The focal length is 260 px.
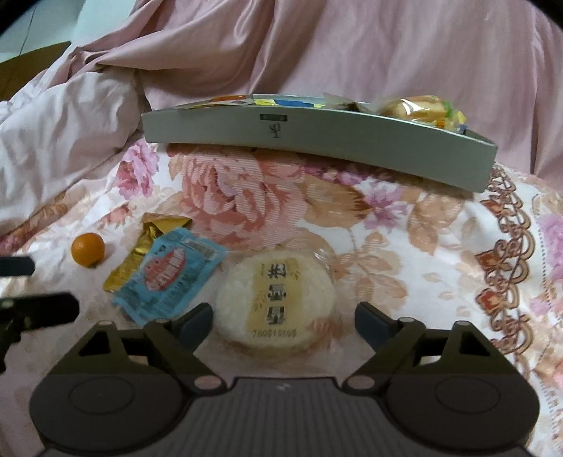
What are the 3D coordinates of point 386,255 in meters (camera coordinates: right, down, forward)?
(0.077, 0.009, 0.188)

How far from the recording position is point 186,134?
227 mm

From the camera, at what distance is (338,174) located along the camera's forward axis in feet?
0.642

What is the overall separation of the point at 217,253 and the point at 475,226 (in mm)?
198

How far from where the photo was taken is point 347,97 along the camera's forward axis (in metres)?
0.431

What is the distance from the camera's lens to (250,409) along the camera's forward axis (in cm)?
4.6

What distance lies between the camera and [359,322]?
120 millimetres

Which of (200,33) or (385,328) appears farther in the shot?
(200,33)

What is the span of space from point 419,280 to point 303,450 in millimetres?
167

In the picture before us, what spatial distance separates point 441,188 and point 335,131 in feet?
0.292

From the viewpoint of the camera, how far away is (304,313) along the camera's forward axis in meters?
0.123

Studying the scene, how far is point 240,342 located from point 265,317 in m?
0.017

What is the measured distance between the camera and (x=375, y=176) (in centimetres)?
18.4

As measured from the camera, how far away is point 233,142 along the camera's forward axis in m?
0.210

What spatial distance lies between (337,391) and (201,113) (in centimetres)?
23.0

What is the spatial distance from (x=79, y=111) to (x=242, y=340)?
0.403m

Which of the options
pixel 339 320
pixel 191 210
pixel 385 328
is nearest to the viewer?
pixel 385 328

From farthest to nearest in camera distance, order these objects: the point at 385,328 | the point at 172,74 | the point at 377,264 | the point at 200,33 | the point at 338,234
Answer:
the point at 172,74, the point at 200,33, the point at 338,234, the point at 377,264, the point at 385,328

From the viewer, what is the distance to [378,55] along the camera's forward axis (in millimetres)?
362

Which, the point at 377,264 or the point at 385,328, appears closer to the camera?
the point at 385,328

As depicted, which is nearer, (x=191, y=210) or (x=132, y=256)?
(x=132, y=256)

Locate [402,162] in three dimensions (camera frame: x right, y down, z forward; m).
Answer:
(0.080, -0.055, 0.159)

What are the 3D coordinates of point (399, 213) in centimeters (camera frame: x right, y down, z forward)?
(8.7, -2.3, 18.4)
